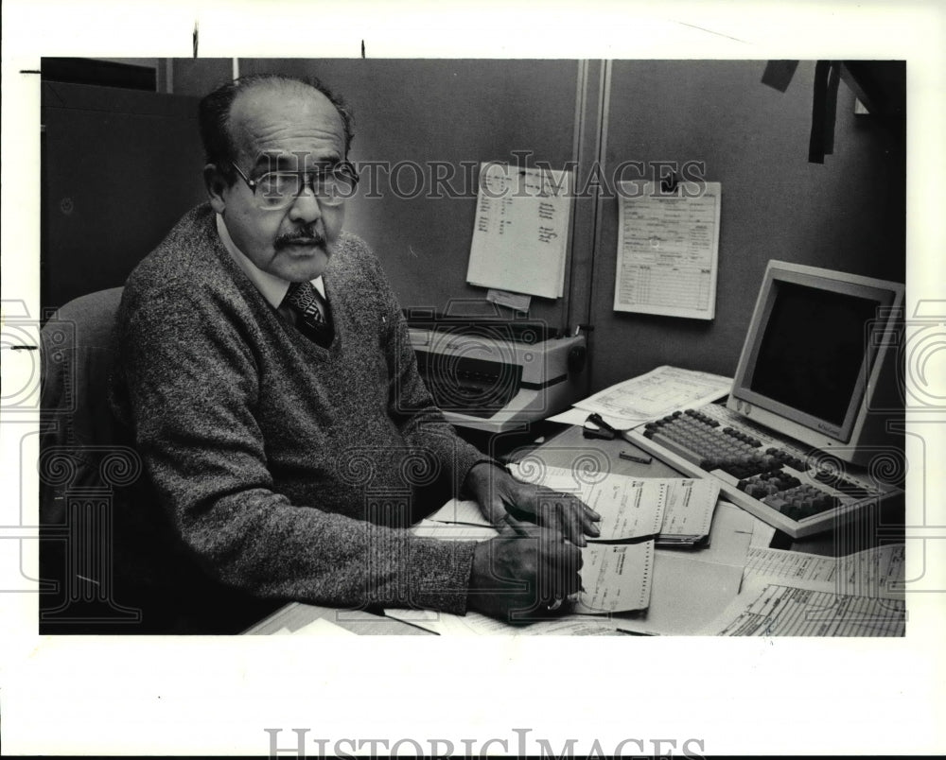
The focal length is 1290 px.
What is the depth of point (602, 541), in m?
2.148
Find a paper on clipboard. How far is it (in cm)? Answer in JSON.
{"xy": [668, 250], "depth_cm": 240.0}
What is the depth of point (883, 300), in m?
2.227
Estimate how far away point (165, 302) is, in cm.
205.4
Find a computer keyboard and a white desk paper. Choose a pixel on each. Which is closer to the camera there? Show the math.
Computer keyboard: pixel (762, 470), depth ≈ 225.6 cm
White desk paper: pixel (655, 396), depth ≈ 248.3 cm
Comparison: 225.6 < 248.3
Closer to the camera: computer keyboard
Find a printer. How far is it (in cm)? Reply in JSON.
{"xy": [498, 370], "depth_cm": 232.4}
